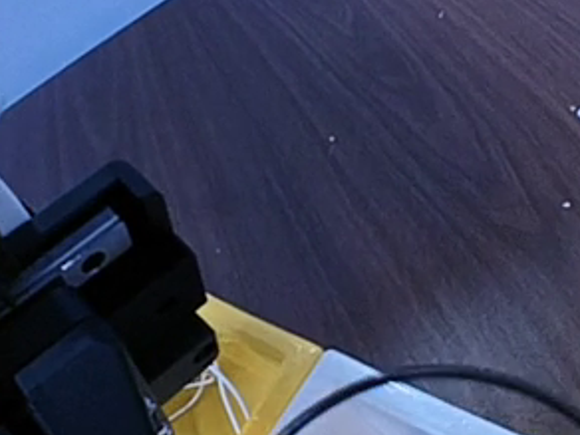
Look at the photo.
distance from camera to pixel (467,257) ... 0.305 m.
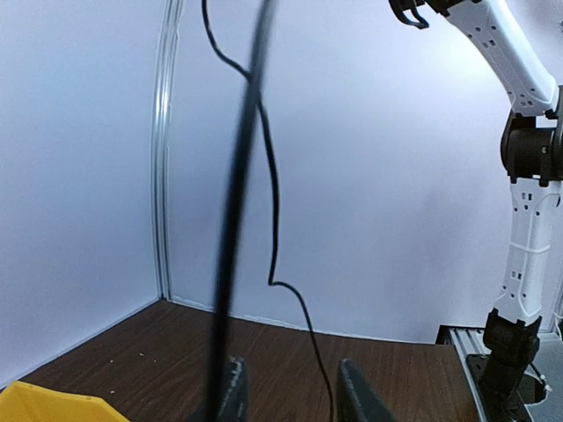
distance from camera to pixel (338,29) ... 0.553 m.
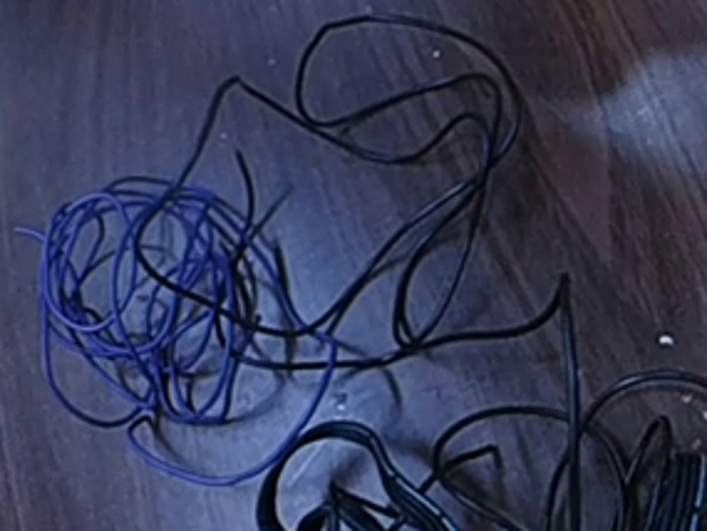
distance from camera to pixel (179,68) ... 0.309 m.
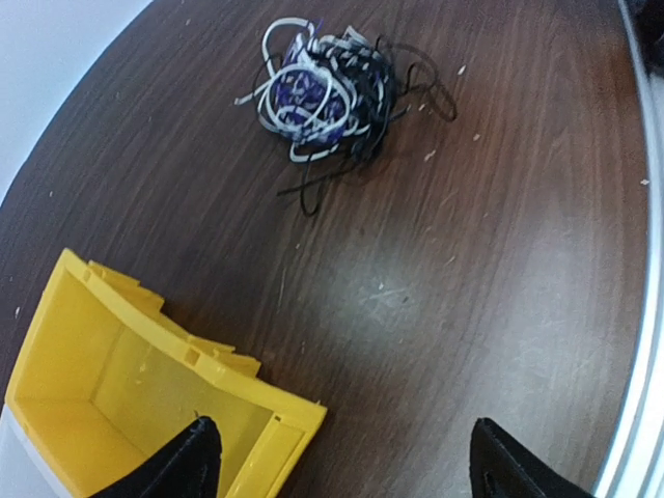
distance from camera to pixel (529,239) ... 0.210 m.
